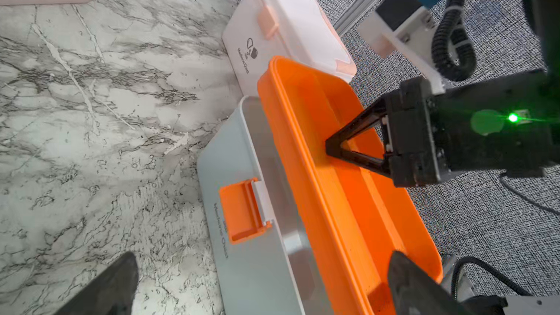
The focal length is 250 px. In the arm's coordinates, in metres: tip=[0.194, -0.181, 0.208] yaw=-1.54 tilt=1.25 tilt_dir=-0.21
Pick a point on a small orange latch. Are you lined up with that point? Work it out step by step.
Small orange latch: at (243, 219)
Spot straight below the gripper: (125, 311)
Gap right in the picture ≈ 0.053 m
Gap up in the picture ≈ 0.054 m
Picture right, in the arm's axes = (cos(yaw), sin(yaw)) = (cos(-1.54), sin(-1.54)) = (0.031, -1.000)
Picture up, in the arm's axes = (-sin(yaw), cos(yaw)) = (1.000, 0.031)
Move = gap right * picture right + gap up * picture up = 0.053 * (0.031, -1.000) + 0.054 * (1.000, 0.031) = (0.056, -0.051) m
Goal = tip + move = (0.194, -0.181) + (0.056, -0.051) = (0.250, -0.232) m
Length of the move = sqrt(0.056^2 + (-0.051)^2) = 0.076 m
Lined up (within 0.02 m)? 0.076 >= 0.02, so no
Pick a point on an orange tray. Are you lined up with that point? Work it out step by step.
Orange tray: at (362, 221)
Spot straight below the gripper: (125, 311)
Gap right in the picture ≈ 0.167 m
Gap up in the picture ≈ 0.066 m
Picture right, in the arm's axes = (cos(yaw), sin(yaw)) = (cos(-1.54), sin(-1.54)) = (0.031, -1.000)
Picture up, in the arm's axes = (-sin(yaw), cos(yaw)) = (1.000, 0.031)
Move = gap right * picture right + gap up * picture up = 0.167 * (0.031, -1.000) + 0.066 * (1.000, 0.031) = (0.071, -0.165) m
Goal = tip + move = (0.194, -0.181) + (0.071, -0.165) = (0.265, -0.346) m
Length of the move = sqrt(0.071^2 + (-0.165)^2) = 0.180 m
Lined up (within 0.02 m)? 0.180 >= 0.02, so no
